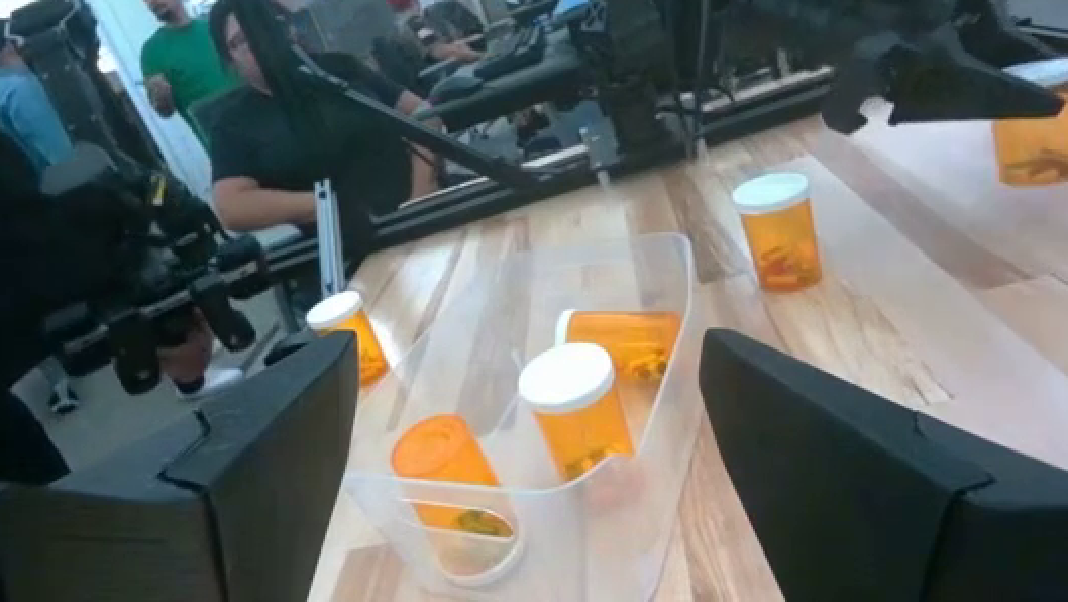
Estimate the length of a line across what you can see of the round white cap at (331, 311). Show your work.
Real span ≈ 4.4 cm
Edges: (309, 326), (358, 295)
Span in the image = sqrt((358 - 309)^2 + (326 - 295)^2) = 58 px
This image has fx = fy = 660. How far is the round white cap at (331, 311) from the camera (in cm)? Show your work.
Depth = focal length * real span / span in the image = 660 * 4.4 / 58 = 50.1 cm
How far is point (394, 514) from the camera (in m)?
0.289
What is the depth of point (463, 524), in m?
0.289
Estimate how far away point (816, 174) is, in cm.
55.7
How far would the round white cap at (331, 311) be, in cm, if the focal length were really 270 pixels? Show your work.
Depth = focal length * real span / span in the image = 270 * 4.4 / 58 = 20.5 cm
